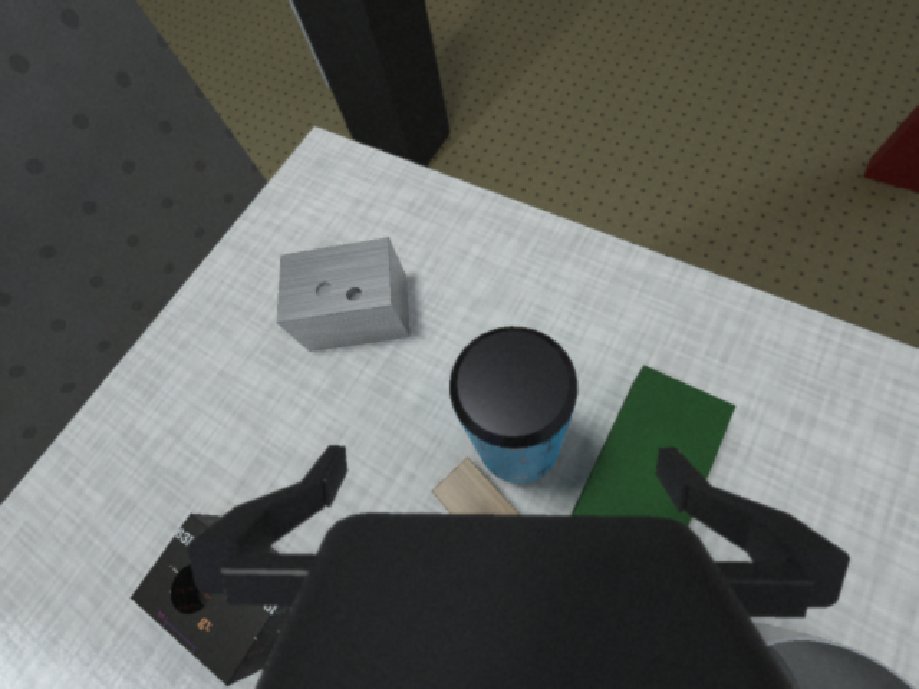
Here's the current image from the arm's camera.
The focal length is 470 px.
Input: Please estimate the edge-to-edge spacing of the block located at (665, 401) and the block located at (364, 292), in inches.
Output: ~6 inches
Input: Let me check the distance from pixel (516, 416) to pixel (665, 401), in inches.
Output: ~6 inches
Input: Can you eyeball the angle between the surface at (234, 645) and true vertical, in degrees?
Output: ~90°
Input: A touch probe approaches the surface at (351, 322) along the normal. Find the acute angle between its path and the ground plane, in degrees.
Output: ~0°
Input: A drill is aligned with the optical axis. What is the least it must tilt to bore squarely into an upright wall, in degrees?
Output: ~66°
